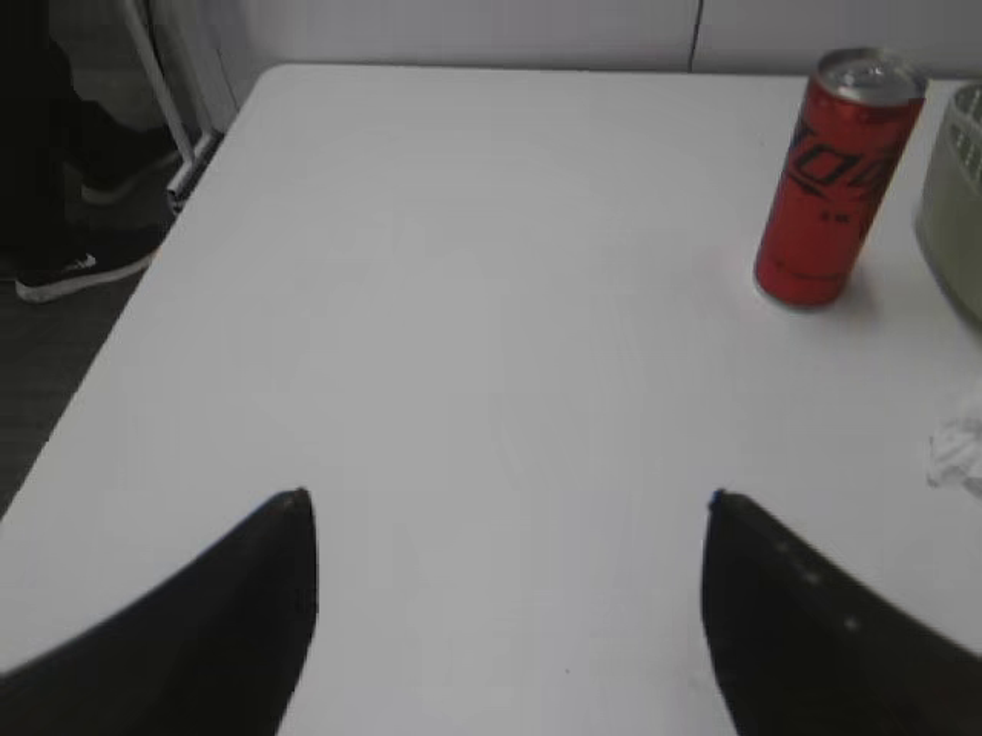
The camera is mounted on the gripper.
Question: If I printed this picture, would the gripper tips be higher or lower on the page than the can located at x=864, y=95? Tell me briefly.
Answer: In the picture, the gripper tips appear lower than the can located at x=864, y=95.

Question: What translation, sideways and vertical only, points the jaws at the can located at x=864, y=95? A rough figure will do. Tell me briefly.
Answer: 190 millimetres to the right and 51 millimetres up, roughly.

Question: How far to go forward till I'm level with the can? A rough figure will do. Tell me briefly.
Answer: Around 315 millimetres to go.

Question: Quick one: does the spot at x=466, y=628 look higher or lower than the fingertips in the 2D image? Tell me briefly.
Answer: In the 2D image, the spot at x=466, y=628 appears lower than the fingertips.

